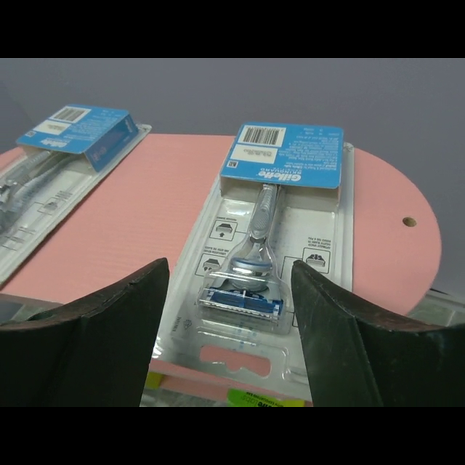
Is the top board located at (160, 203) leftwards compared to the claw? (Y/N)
Y
